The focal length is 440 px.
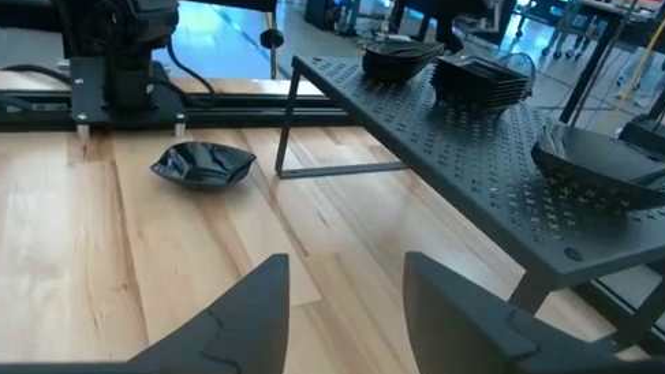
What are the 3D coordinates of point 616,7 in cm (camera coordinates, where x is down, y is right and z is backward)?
(-94.9, 149.9, -243.3)

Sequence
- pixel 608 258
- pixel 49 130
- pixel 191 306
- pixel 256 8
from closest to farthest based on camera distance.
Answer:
pixel 608 258 < pixel 191 306 < pixel 49 130 < pixel 256 8

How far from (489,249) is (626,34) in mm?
2529

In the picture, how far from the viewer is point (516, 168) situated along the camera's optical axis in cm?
31.1

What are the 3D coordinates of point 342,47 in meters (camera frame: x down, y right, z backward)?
(-1.286, 0.082, -4.122)

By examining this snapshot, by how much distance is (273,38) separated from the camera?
1.155 m

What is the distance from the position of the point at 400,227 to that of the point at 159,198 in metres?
0.247

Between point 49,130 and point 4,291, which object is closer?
point 4,291

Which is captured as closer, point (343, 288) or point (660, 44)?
point (343, 288)

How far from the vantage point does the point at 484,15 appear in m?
0.333

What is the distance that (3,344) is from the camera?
0.856 feet

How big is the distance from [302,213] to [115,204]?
0.587 ft

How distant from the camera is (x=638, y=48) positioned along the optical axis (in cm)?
236.0

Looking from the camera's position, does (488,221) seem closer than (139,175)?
Yes

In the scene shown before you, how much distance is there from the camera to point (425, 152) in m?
0.302

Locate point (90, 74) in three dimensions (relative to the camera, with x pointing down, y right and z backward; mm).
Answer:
(-148, -318, -567)

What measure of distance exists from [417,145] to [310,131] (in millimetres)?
330

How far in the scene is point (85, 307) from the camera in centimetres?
29.8

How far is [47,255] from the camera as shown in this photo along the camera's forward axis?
32.9 centimetres

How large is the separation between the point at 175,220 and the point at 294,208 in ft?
0.395

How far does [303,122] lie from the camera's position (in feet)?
2.098

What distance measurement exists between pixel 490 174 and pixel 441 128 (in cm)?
6.3

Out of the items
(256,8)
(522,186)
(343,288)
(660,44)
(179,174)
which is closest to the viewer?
(522,186)
